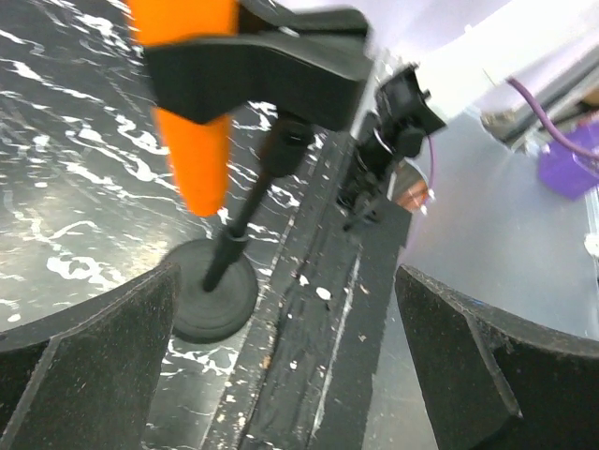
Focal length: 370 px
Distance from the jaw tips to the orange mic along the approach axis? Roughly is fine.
Approx. 2 inches.
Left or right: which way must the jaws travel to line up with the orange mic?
The orange mic? left.
